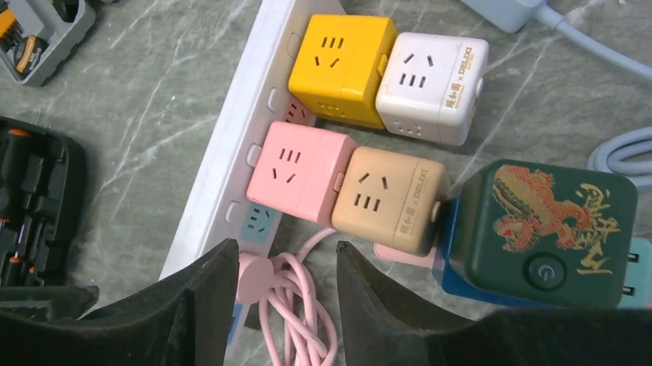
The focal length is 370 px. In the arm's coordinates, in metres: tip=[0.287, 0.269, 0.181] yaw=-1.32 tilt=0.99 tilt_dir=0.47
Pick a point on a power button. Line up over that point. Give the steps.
Power button: pixel (545, 268)
Spot straight below the gripper: (356, 238)
Error right in the image ≈ 0.099 m
Error up in the image ≈ -0.009 m
Image right, in the arm's axes = (cos(yaw), sin(yaw)) = (cos(-1.32), sin(-1.32)) = (0.248, -0.969)
Image up, in the arm's axes = (-sin(yaw), cos(yaw)) = (0.969, 0.248)
Move = error right × image right + error up × image up = 0.099 × (0.248, -0.969) + (-0.009) × (0.969, 0.248) = (0.016, -0.098) m
New position = tip + move = (0.287, 0.269) + (0.016, -0.098) = (0.303, 0.171) m
Distance to move = √(0.016² + (-0.098)²) = 0.099 m
Lined up already (within 0.02 m)? 0.099 ≥ 0.02, so no
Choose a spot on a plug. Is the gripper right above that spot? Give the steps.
Plug: pixel (431, 84)
Spot straight below the gripper: (356, 238)
Error right in the image ≈ 0.061 m
Error up in the image ≈ 0.097 m
Image right, in the arm's axes = (cos(yaw), sin(yaw)) = (cos(-1.32), sin(-1.32)) = (0.248, -0.969)
Image up, in the arm's axes = (-sin(yaw), cos(yaw)) = (0.969, 0.248)
Move = error right × image right + error up × image up = 0.061 × (0.248, -0.969) + 0.097 × (0.969, 0.248) = (0.109, -0.035) m
New position = tip + move = (0.287, 0.269) + (0.109, -0.035) = (0.396, 0.234) m
Distance to move = √(0.109² + (-0.035)²) = 0.114 m
Lined up (within 0.02 m)? 0.114 ≥ 0.02, so no
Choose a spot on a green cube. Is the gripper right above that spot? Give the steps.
Green cube: pixel (543, 230)
Spot straight below the gripper: (356, 238)
Error right in the image ≈ 0.099 m
Error up in the image ≈ 0.007 m
Image right, in the arm's axes = (cos(yaw), sin(yaw)) = (cos(-1.32), sin(-1.32)) = (0.248, -0.969)
Image up, in the arm's axes = (-sin(yaw), cos(yaw)) = (0.969, 0.248)
Move = error right × image right + error up × image up = 0.099 × (0.248, -0.969) + 0.007 × (0.969, 0.248) = (0.031, -0.094) m
New position = tip + move = (0.287, 0.269) + (0.031, -0.094) = (0.318, 0.175) m
Distance to move = √(0.031² + (-0.094)²) = 0.099 m
Lined up (within 0.02 m)? 0.099 ≥ 0.02, so no
